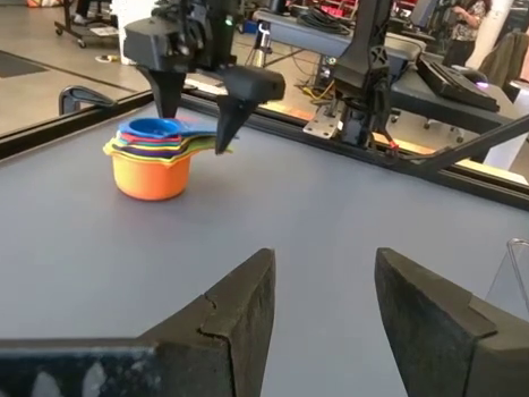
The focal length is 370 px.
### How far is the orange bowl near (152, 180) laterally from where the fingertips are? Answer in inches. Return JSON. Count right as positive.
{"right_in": -6.3}

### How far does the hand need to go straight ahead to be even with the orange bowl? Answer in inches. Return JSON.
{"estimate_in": 10.9}

